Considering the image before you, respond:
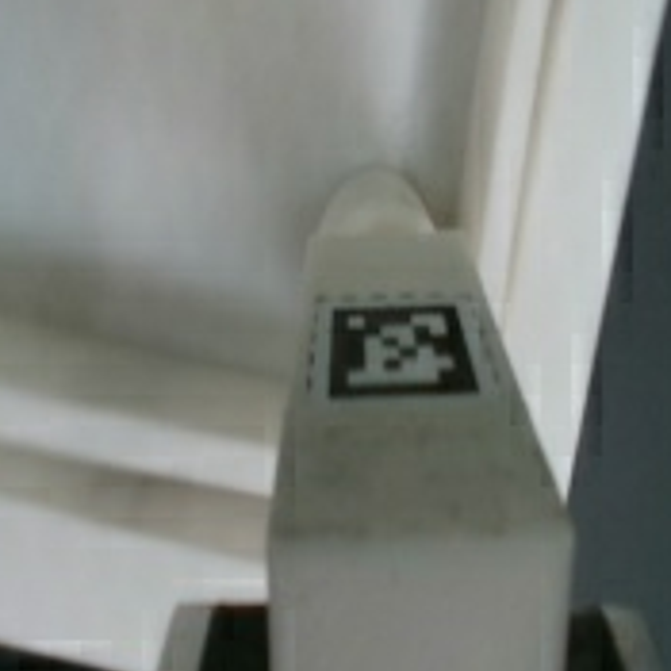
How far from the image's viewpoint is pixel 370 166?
0.499 ft

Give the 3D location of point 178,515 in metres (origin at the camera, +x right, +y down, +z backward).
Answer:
(-0.036, 0.023, -0.141)

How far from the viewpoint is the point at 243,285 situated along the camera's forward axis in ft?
0.511

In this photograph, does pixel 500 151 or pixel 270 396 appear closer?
pixel 500 151

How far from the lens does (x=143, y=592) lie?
14.2cm

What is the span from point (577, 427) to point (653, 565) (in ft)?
0.199

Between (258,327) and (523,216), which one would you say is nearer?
(523,216)

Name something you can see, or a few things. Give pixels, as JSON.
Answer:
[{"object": "leg", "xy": [408, 442]}]

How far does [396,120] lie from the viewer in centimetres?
15.0

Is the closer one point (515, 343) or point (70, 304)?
point (515, 343)

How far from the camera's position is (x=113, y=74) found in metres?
0.147

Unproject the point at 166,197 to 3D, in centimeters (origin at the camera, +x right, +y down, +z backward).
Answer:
(-4.2, -1.9, -15.2)

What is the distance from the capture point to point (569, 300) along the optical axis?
13.2 cm

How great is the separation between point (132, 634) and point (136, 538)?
0.014 m

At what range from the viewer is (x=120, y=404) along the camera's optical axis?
0.138m

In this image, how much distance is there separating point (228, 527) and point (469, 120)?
81 millimetres

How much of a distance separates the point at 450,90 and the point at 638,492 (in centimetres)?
8.7

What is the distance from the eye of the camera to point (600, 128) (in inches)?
4.96
